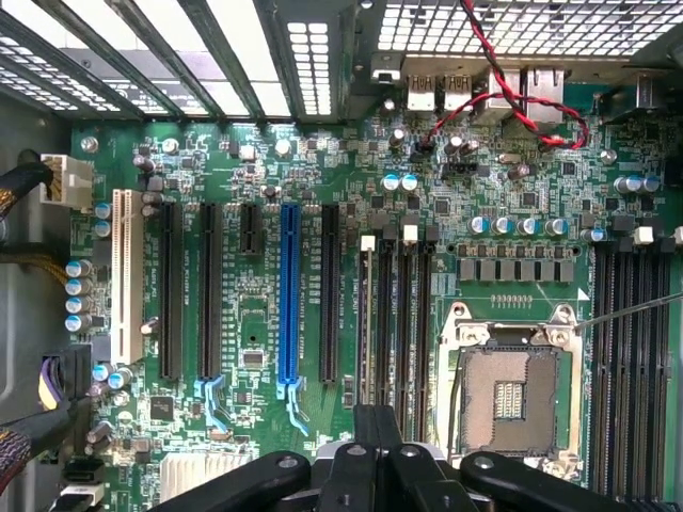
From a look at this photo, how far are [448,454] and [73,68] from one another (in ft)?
0.806

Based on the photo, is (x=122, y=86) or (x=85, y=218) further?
(x=85, y=218)

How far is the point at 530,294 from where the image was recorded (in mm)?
221

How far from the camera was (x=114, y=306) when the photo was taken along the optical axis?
0.204 m

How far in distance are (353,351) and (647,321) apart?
0.155 m

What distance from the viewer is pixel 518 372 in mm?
220

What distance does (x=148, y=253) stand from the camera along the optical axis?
8.58 inches

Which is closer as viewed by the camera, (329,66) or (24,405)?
(329,66)

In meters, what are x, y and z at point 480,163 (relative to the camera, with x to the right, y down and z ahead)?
(0.074, -0.051, 0.220)

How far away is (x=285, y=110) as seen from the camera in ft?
0.672

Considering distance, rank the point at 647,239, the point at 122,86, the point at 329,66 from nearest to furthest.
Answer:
the point at 329,66 → the point at 122,86 → the point at 647,239

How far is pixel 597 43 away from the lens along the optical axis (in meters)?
0.171

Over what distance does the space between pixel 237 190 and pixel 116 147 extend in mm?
67

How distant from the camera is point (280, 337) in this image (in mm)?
211

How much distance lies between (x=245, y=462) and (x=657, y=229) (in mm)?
245

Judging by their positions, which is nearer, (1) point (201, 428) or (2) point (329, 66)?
(2) point (329, 66)

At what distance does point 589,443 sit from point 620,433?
0.054 ft

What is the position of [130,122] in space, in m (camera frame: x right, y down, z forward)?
(-0.109, -0.072, 0.217)

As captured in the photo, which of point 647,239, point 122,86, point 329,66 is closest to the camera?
point 329,66

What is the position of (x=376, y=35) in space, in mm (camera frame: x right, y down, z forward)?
(14, -91, 169)

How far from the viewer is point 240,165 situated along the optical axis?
21.9cm

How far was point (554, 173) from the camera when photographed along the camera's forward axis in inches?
8.67

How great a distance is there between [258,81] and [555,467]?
23.9cm
